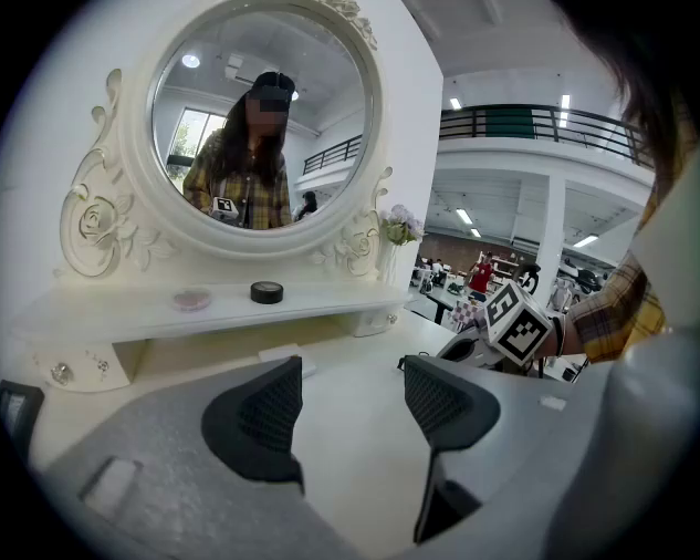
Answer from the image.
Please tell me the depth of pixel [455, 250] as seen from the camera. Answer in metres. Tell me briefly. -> Pixel [455, 250] appears at a camera distance of 4.57 metres.
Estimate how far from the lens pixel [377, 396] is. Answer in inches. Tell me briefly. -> The depth of pixel [377, 396] is 8 inches.
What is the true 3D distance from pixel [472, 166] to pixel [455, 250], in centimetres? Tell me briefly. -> The estimated distance from pixel [455, 250] to pixel [472, 166] is 327 centimetres.
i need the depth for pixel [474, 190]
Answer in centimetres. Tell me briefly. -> Seen from the camera, pixel [474, 190] lies at a depth of 262 centimetres.
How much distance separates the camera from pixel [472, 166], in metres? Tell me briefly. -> Along the camera's viewing axis, pixel [472, 166] is 1.75 metres out.
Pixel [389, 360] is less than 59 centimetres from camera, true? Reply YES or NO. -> YES
